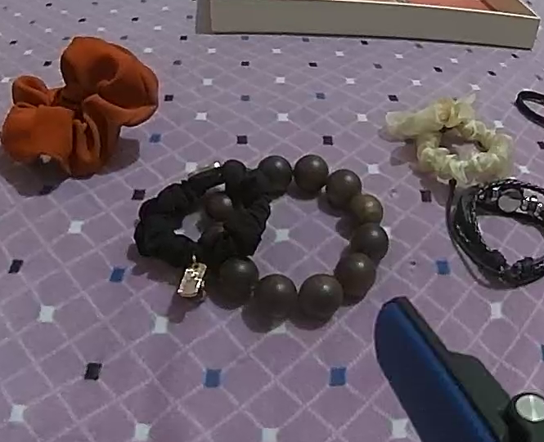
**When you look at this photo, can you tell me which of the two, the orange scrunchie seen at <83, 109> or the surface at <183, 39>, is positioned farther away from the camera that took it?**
the surface at <183, 39>

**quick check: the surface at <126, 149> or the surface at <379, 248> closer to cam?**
The surface at <379, 248>, by the look of it.

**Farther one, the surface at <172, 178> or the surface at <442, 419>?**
The surface at <172, 178> sits farther back.

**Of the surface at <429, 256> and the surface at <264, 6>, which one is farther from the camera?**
The surface at <264, 6> is further away.

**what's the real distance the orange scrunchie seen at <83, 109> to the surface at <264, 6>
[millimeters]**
~212 mm

